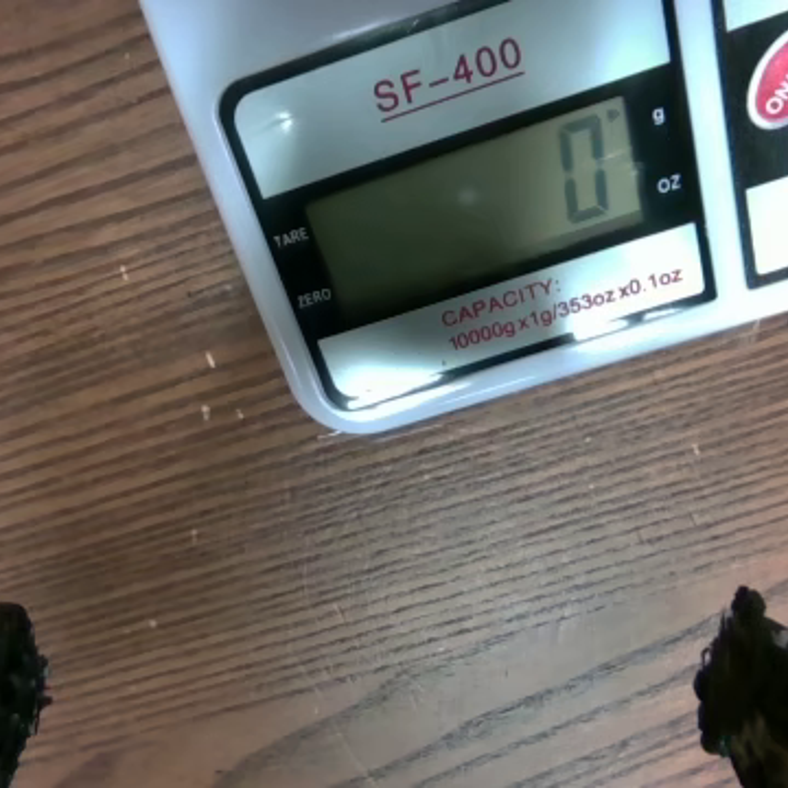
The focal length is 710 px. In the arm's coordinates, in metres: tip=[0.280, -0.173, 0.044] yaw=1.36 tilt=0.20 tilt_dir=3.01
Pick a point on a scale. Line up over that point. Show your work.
Scale: at (543, 184)
Where the gripper would land: (388, 494)
Error right in the picture ≈ 0.025 m
Error up in the picture ≈ 0.061 m
Picture right, in the arm's axes = (cos(yaw), sin(yaw)) = (cos(1.36), sin(1.36)) = (0.209, 0.978)
Picture up, in the arm's axes = (-sin(yaw), cos(yaw)) = (-0.978, 0.209)
Move = error right · picture right + error up · picture up = 0.025 · (0.209, 0.978) + 0.061 · (-0.978, 0.209) = (-0.054, 0.037) m
Goal = tip + move = (0.280, -0.173) + (-0.054, 0.037) = (0.226, -0.136) m
Distance to move = √((-0.054)² + 0.037²) = 0.065 m
Lined up before moving (within 0.02 m)? 0.065 ≥ 0.02, so no
